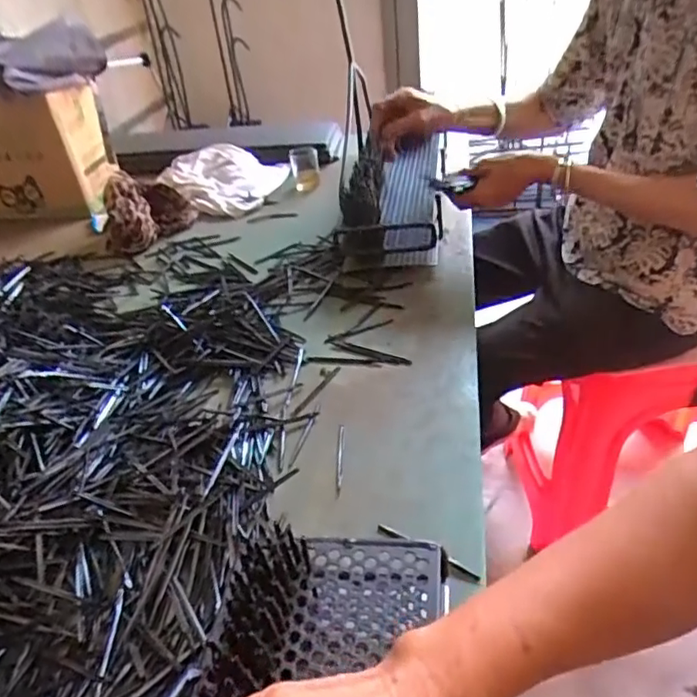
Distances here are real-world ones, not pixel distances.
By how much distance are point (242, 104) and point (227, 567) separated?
183.1 centimetres

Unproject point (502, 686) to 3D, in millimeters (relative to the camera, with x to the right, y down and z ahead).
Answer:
(73, 161, 283)

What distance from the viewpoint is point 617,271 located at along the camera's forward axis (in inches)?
33.37

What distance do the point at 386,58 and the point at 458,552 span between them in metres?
2.421

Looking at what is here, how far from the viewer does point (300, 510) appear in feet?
1.813

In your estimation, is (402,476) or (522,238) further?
(522,238)

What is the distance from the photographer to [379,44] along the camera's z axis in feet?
7.529

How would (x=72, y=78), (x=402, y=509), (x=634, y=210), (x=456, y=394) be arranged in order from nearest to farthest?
(x=402, y=509) → (x=456, y=394) → (x=634, y=210) → (x=72, y=78)

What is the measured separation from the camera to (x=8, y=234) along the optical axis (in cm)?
124.0

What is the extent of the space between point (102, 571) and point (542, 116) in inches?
36.97

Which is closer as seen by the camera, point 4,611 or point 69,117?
point 4,611

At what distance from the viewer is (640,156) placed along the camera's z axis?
77.1 centimetres

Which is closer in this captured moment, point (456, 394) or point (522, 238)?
point (456, 394)

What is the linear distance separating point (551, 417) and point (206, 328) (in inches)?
33.56

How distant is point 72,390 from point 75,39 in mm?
809

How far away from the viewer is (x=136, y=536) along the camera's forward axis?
0.527 meters

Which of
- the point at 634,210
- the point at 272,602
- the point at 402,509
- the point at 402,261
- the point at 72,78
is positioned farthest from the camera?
the point at 72,78

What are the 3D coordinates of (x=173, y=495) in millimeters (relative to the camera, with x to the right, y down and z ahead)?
(-168, 142, 573)

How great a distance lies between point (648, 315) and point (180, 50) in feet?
5.532

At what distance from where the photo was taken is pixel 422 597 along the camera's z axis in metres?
0.388

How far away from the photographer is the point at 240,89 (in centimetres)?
194.9

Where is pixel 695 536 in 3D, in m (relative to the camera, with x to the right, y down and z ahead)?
(0.187, 0.101, 0.320)

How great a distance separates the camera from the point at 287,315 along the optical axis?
836mm
